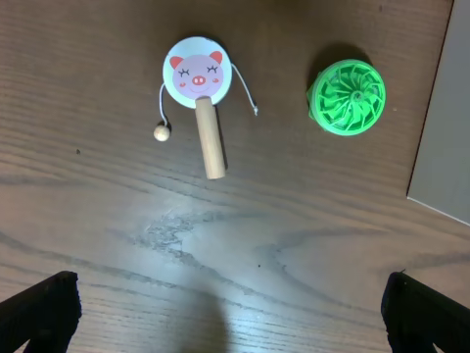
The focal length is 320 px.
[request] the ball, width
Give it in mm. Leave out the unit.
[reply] 52
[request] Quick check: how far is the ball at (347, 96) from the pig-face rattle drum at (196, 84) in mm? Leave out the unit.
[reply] 105
